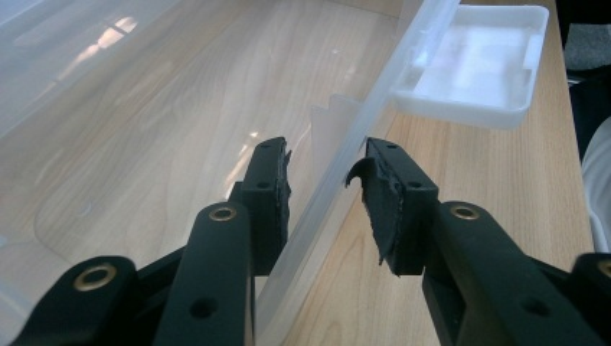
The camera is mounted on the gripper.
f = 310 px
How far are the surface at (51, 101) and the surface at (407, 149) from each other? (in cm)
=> roughly 28.2 centimeters
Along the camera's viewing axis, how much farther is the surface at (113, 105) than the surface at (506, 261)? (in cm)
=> roughly 18.4 centimeters
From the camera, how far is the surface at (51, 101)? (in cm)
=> roughly 25.2 centimeters
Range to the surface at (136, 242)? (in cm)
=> roughly 18.3 centimeters
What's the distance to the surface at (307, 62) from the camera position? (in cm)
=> roughly 26.4 centimeters
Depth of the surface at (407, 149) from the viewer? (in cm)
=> roughly 21.4 centimeters
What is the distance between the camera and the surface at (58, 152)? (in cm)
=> roughly 22.3 centimeters
